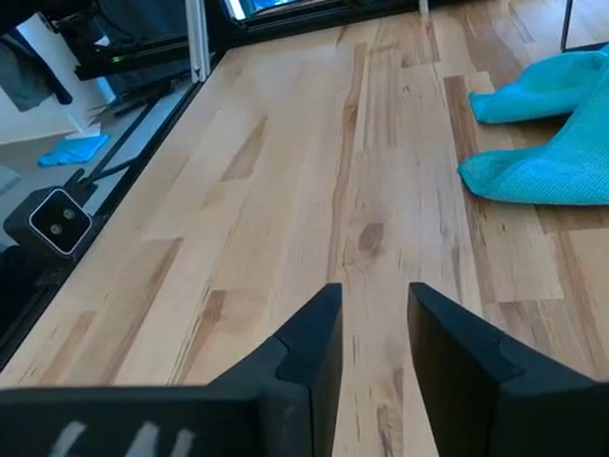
- end effector line-up move for the crumpled light blue cloth located at x=599, y=140: right 15.9 centimetres, up 1.6 centimetres
- estimated depth of the crumpled light blue cloth located at x=599, y=140: 27.2 centimetres
